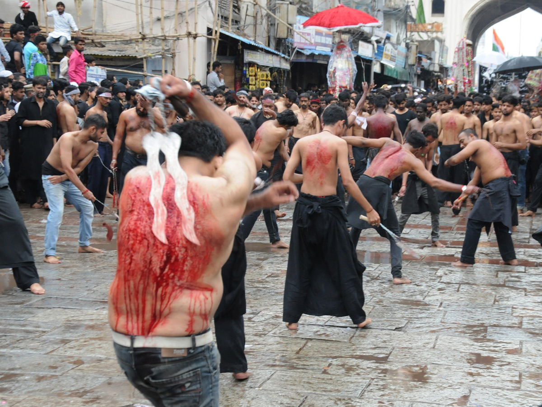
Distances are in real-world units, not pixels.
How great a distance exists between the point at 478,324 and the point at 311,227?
5.08 ft

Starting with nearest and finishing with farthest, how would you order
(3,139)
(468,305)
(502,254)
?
1. (468,305)
2. (502,254)
3. (3,139)

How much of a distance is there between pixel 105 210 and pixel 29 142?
5.36 feet

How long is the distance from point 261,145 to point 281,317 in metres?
3.26

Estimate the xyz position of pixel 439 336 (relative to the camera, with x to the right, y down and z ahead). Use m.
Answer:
(1.26, 0.99, 5.03)

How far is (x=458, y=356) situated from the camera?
4582 millimetres

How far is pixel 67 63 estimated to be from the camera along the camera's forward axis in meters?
13.5

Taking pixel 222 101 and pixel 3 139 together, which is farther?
pixel 222 101

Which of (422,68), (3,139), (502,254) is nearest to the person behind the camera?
(502,254)

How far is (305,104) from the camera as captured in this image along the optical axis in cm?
1197

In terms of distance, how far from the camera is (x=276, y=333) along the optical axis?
200 inches

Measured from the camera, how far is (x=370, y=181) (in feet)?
22.4

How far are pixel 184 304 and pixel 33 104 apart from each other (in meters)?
9.25

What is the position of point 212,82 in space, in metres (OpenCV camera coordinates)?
(-1.40, -2.88, 16.05)

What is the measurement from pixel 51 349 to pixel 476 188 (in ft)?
12.7

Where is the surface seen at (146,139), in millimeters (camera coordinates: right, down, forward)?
(-454, -233, 2455)

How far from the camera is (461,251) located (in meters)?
7.86

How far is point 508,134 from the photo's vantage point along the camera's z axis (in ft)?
34.9

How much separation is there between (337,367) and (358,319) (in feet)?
2.72

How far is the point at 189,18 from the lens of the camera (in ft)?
58.1

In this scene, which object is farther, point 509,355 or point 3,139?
point 3,139

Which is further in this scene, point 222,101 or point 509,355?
point 222,101

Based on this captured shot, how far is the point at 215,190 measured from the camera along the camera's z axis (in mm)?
2387
